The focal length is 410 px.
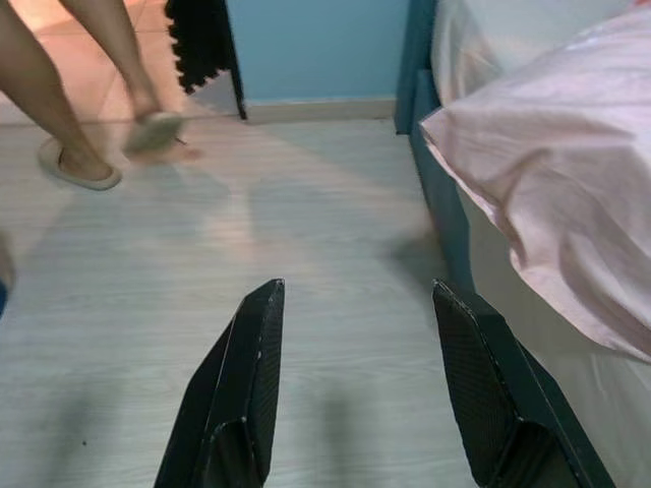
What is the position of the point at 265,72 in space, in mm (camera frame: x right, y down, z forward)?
(-151, -429, 1050)

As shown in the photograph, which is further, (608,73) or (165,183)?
(165,183)

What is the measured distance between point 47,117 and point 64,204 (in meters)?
0.227

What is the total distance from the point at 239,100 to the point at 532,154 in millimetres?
935

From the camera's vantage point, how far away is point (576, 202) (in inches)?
12.77

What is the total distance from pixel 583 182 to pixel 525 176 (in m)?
0.051

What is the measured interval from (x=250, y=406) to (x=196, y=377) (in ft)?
0.044

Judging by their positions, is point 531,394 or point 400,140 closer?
point 531,394

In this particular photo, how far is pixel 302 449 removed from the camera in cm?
71.8

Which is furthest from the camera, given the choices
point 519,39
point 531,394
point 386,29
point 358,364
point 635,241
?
point 386,29

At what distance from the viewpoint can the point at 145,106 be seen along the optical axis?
85.2cm

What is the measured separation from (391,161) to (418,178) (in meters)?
0.090

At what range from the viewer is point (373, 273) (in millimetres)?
898

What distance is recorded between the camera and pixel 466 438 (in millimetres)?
85

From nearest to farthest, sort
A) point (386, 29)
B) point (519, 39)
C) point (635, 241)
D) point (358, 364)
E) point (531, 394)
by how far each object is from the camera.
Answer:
point (531, 394), point (635, 241), point (519, 39), point (358, 364), point (386, 29)

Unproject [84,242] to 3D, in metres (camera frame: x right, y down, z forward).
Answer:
(-0.545, -0.001, 0.945)

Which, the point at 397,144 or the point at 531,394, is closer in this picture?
the point at 531,394

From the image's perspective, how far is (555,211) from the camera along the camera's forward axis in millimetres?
344

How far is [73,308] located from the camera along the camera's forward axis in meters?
0.864

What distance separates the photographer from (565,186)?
32.7 centimetres

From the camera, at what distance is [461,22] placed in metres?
0.717

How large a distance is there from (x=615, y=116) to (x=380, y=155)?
32.42 inches

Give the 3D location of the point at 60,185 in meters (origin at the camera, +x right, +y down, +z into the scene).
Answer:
(-0.662, -0.144, 1.042)
